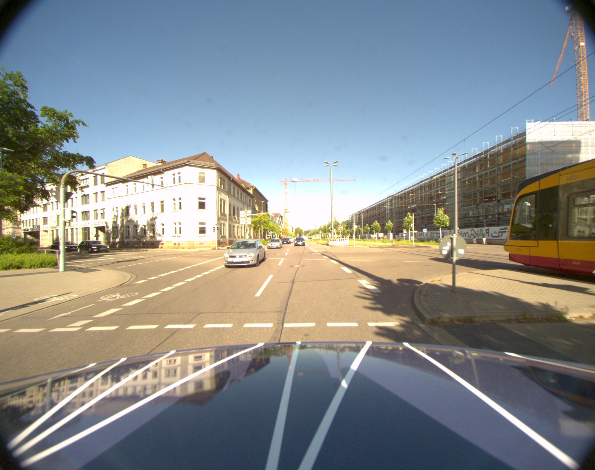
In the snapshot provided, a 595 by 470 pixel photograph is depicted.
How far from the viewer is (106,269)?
11837 mm

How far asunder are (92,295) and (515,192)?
48.3ft

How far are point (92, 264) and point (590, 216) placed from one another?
2262 centimetres

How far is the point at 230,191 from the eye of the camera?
3817cm

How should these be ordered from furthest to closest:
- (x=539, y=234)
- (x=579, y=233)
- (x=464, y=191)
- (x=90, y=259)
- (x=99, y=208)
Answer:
(x=464, y=191), (x=99, y=208), (x=90, y=259), (x=539, y=234), (x=579, y=233)

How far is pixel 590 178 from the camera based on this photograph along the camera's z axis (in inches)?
209

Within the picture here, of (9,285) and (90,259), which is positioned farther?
(90,259)

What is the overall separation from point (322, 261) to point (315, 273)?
4.28m

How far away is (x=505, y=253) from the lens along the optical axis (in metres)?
7.73

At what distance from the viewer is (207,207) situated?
30.6m

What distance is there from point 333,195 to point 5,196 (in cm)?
2956

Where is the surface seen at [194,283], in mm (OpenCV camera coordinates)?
(-4007, 1765, 8032)

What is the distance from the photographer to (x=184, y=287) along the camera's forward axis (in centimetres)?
743

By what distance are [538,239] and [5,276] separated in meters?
21.5

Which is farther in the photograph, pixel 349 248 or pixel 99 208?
pixel 99 208

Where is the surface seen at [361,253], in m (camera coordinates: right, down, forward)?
(5.58, 1.43, 18.43)

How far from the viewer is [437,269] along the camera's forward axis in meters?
9.19

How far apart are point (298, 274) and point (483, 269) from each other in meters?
7.84

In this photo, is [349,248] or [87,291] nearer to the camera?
[87,291]

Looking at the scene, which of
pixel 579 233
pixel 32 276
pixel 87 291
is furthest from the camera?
pixel 32 276

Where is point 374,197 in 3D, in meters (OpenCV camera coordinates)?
(10.39, -5.40, 28.50)

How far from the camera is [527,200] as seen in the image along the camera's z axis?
692 cm

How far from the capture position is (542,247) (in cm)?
636
